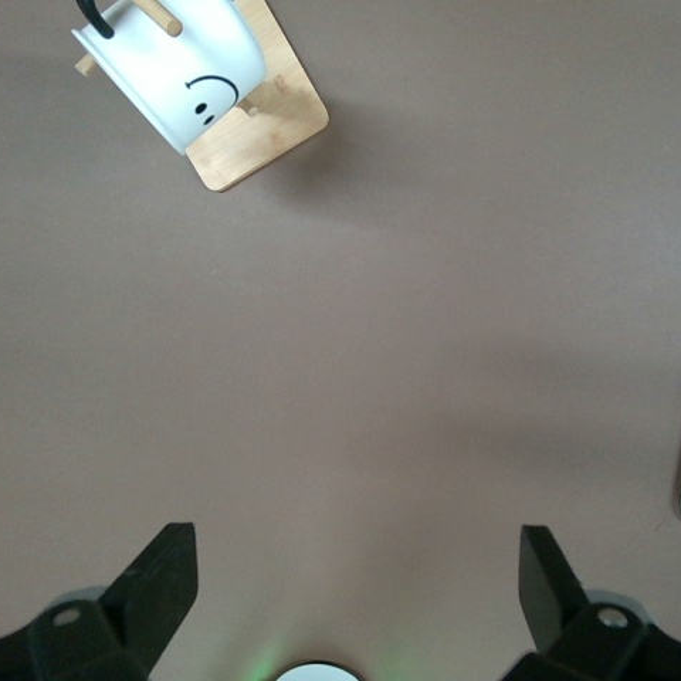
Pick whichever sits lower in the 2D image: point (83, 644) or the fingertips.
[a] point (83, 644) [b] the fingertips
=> [a]
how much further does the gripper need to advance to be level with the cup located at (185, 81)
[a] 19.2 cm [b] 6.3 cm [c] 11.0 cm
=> [a]
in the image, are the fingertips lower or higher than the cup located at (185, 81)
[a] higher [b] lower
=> [b]
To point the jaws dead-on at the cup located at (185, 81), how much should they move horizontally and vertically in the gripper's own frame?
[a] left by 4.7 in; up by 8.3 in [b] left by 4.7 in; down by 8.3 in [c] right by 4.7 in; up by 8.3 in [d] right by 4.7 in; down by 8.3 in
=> [a]
